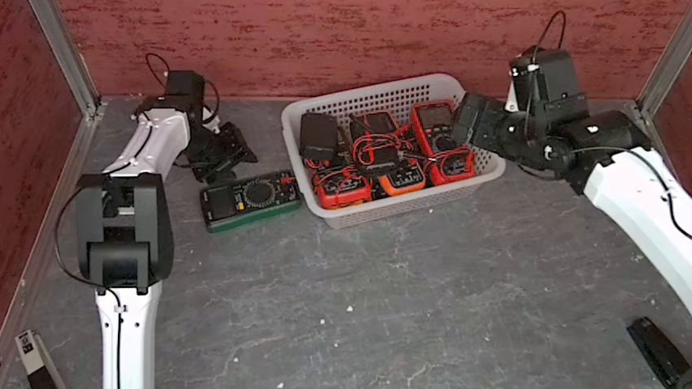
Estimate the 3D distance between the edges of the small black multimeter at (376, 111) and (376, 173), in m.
0.13
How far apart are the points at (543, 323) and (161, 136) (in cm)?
65.1
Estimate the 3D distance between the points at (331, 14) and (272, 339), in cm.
59.0
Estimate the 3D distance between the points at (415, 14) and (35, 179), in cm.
76.4
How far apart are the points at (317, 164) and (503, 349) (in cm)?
42.2
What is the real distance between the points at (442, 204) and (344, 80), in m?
0.35
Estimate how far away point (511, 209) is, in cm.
106.9
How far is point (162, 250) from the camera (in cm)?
66.9
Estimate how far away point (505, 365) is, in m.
0.89
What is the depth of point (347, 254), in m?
1.00
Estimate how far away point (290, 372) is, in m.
0.88
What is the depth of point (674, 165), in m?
1.19
